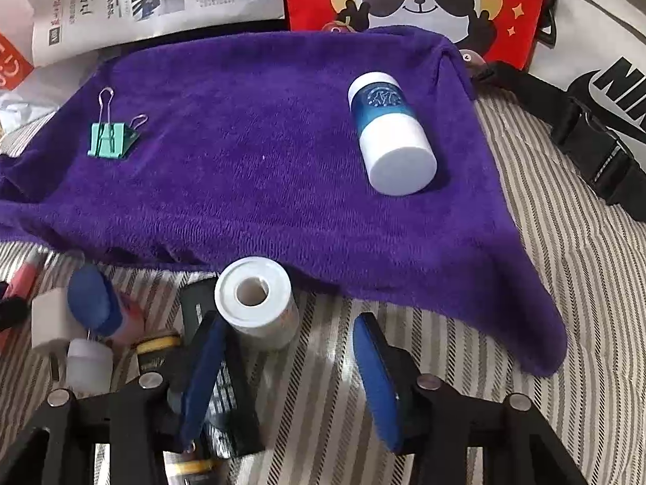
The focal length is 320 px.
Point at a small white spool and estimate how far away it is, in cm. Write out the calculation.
Pixel: (255, 298)
Opposite edges: (221, 314), (292, 295)
Size in the image = sqrt((292 - 221)^2 + (314 - 295)^2) = 73 px
Real size: about 2.7 cm
Distance = focal length * real size / size in the image = 320 * 2.7 / 73 = 11.8 cm
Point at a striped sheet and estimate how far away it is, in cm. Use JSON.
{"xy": [344, 480], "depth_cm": 9.6}
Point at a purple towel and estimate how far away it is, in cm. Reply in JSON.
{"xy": [246, 159], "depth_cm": 19.1}
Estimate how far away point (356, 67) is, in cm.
23.2
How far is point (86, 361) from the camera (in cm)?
11.3
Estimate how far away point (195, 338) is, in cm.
9.6
